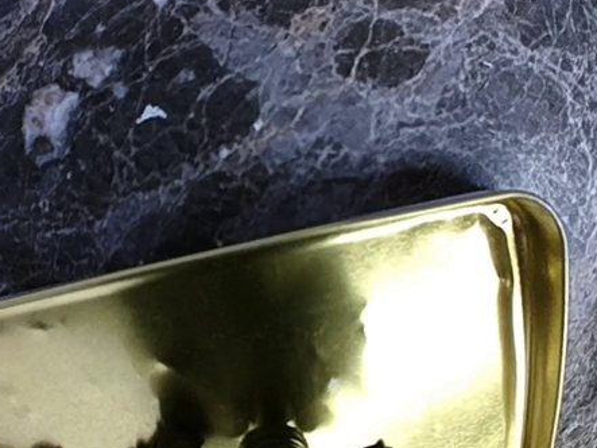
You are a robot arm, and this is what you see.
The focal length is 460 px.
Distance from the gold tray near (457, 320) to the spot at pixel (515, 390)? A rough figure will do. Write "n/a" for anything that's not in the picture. Roughly 3 cm
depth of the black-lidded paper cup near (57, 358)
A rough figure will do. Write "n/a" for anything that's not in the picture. n/a
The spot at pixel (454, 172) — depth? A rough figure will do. Roughly 10 cm
